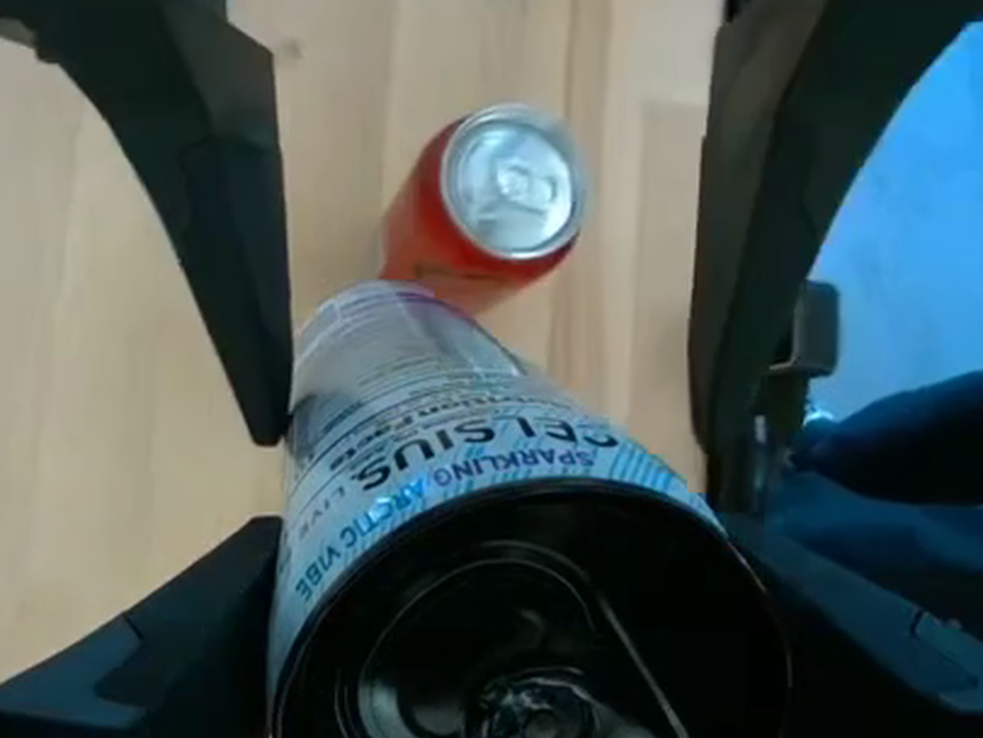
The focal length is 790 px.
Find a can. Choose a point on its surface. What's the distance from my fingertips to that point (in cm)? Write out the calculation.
Where the fingertips would meet: at (475, 551), depth ≈ 11.0 cm
Can: at (527, 668), depth ≈ 7.5 cm
Forward = object depth - fingertip depth = 7.5 - 11.0 = -3.5 cm
Right of the fingertips ≈ 0.2 cm
Down from the fingertips ≈ 0.5 cm
Total distance = √(forward² + right² + down²) = √((-3.5)² + 0.2² + 0.5²) = 3.5 cm
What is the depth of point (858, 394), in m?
1.406
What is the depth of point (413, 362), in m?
0.111
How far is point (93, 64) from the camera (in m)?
0.108
